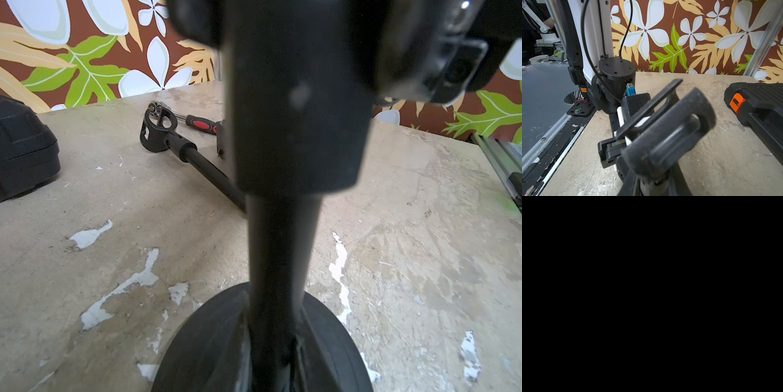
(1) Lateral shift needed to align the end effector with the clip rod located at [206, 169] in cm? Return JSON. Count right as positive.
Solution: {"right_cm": -7.4}
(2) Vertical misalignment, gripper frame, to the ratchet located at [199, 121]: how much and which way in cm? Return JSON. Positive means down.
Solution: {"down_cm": -2.1}
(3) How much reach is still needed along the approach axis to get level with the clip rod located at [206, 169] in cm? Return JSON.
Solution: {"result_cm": 16.4}
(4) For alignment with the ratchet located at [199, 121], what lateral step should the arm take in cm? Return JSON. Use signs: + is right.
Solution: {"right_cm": -12.3}
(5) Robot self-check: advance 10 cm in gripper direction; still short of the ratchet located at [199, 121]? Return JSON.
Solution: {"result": true}
